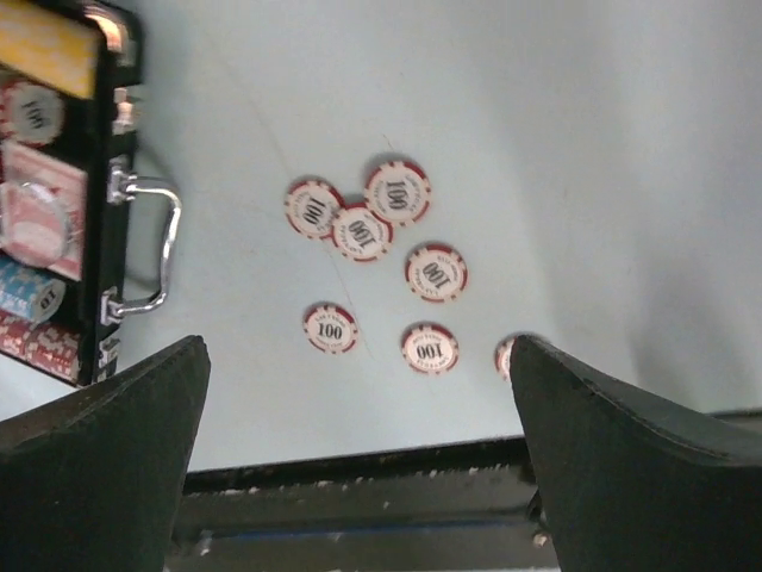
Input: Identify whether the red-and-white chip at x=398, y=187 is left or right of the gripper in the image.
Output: right
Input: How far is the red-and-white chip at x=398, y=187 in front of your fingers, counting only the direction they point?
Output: 16.3 cm
